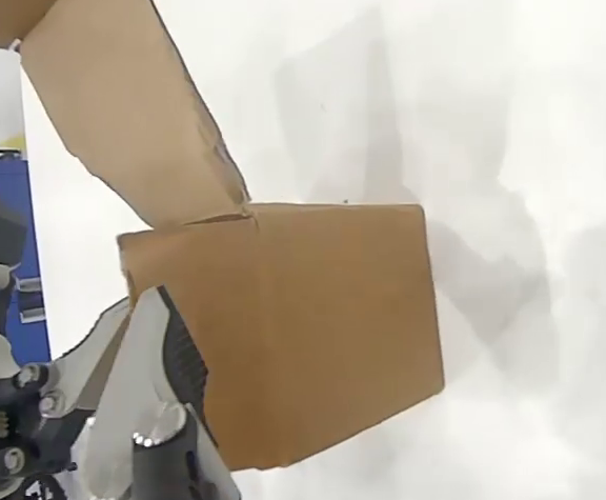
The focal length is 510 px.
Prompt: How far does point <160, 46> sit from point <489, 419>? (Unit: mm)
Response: 174 millimeters

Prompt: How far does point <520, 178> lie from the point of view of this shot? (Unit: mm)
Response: 172 millimeters

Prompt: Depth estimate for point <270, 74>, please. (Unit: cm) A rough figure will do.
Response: 28 centimeters

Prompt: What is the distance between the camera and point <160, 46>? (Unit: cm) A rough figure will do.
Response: 16 centimeters

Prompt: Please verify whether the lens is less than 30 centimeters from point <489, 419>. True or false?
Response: True

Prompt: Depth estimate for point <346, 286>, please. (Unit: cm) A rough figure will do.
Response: 17 centimeters

